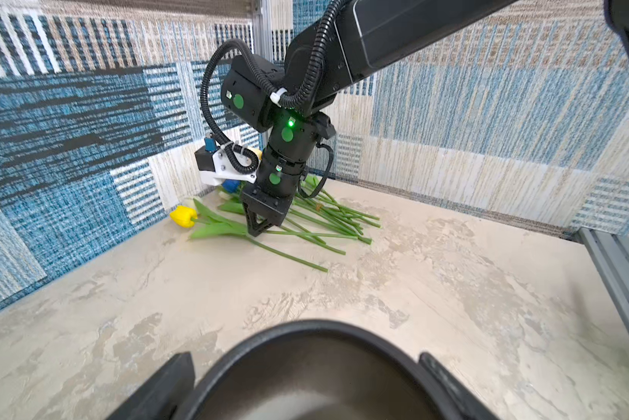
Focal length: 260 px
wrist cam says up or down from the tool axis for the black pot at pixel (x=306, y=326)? Up.
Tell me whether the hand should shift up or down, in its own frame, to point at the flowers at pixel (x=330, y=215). You'd move down.
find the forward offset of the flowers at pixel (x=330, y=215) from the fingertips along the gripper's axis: Around 400 millimetres forward.
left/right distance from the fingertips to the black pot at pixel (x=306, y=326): Around 2 millimetres right.
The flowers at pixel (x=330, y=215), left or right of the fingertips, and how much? My estimate is 63 millimetres right.
